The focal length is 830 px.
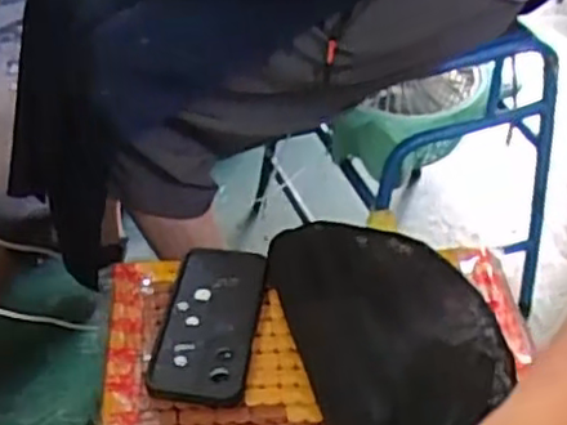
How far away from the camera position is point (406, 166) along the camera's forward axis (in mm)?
1121

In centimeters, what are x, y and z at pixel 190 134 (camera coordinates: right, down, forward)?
(-10.8, -9.0, 95.2)

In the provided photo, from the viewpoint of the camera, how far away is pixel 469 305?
656mm

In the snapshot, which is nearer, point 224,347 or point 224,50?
point 224,347

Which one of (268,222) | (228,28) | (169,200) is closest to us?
(228,28)

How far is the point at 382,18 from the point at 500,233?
78.5cm

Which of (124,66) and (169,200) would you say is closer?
(124,66)

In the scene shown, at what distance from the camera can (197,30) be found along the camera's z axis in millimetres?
877

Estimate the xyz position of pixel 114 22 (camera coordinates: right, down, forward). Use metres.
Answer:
(-0.186, -0.209, 0.899)

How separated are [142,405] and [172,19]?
1.391 feet

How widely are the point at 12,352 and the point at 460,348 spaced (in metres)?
0.84

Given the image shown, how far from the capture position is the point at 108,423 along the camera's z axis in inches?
24.80

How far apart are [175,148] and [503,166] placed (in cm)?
72.6

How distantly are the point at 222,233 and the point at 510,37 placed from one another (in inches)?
26.78

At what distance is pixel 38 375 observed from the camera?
122.7cm

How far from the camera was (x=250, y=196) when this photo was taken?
152.8cm

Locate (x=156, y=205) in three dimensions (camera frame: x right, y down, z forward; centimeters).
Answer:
(-15.5, -0.9, 100.3)

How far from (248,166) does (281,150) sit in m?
0.14

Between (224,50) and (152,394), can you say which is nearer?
(152,394)

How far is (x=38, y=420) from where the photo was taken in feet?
3.88

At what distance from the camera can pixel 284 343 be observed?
2.273 feet

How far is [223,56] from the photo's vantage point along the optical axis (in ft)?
2.94

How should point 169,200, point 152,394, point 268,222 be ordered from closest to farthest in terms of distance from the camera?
1. point 152,394
2. point 169,200
3. point 268,222
